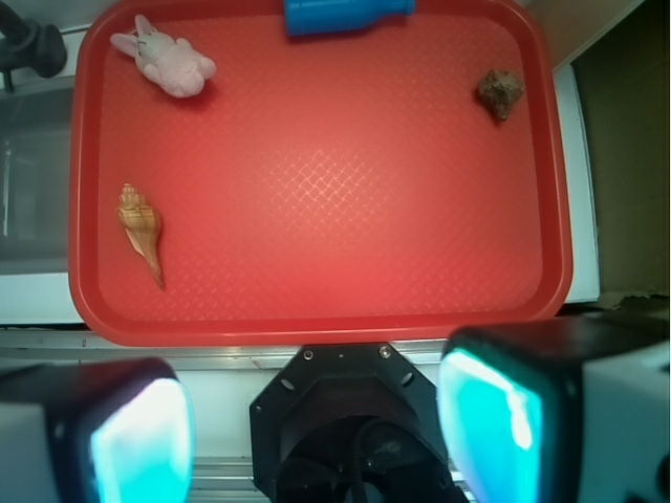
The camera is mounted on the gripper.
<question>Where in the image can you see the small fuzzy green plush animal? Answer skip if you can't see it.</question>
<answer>skip</answer>
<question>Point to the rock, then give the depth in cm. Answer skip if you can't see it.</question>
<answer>502,92, 28.0 centimeters</answer>
